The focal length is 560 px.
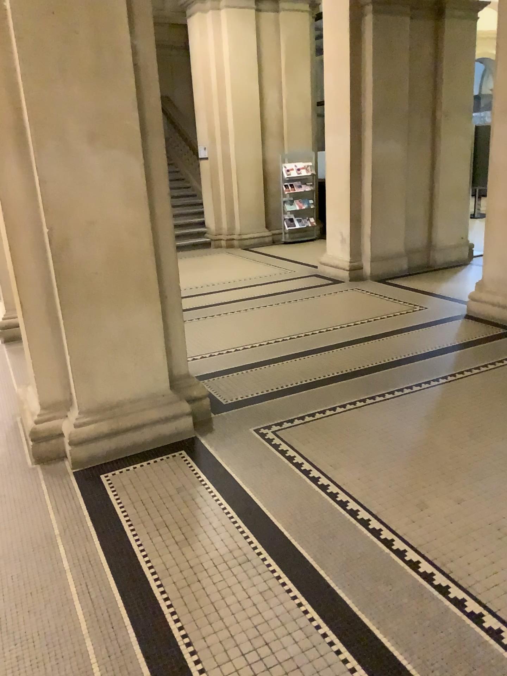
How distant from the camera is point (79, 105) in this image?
2.75 metres

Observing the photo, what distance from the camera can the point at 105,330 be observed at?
10.1 feet

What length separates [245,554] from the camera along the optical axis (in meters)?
2.33

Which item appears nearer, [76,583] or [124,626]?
[124,626]

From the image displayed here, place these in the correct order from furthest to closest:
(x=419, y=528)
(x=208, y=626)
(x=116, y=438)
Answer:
1. (x=116, y=438)
2. (x=419, y=528)
3. (x=208, y=626)

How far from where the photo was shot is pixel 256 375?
4.22m

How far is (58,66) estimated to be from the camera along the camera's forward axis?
266 centimetres

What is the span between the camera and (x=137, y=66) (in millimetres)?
2957

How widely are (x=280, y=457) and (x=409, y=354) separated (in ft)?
6.00

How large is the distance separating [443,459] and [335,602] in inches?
46.0

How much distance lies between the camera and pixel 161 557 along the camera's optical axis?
2.33m

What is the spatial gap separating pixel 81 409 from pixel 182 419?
0.57m

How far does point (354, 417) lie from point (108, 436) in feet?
4.85

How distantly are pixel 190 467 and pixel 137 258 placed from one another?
1.17 metres

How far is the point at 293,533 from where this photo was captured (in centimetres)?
244

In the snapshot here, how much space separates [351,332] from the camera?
16.3 ft

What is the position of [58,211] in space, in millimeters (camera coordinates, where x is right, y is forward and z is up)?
(-978, 2822, 601)

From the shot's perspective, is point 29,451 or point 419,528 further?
point 29,451

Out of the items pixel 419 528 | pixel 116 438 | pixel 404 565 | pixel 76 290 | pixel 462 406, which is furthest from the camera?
pixel 462 406

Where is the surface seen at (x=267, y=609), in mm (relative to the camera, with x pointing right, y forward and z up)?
(52, 2033, -1014)

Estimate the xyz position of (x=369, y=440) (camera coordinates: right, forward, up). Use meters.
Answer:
(0.66, 3.17, -0.63)

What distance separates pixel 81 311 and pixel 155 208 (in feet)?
2.24

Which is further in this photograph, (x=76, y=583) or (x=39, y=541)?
(x=39, y=541)
